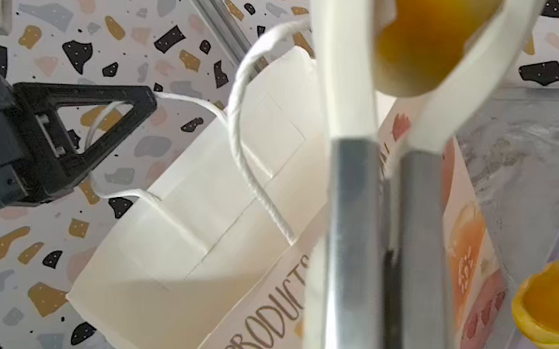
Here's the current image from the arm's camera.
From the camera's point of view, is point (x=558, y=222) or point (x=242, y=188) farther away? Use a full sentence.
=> Between point (x=242, y=188) and point (x=558, y=222), the object deeper in the scene is point (x=558, y=222).
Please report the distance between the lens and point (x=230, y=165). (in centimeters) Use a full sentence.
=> The range from the camera to point (x=230, y=165) is 34.1 centimeters.
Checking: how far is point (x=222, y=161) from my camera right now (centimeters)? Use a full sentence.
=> Along the camera's viewing axis, point (x=222, y=161) is 33.8 centimeters out.
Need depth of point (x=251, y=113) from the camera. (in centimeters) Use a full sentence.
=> In this image, the depth of point (x=251, y=113) is roughly 34.3 centimeters.
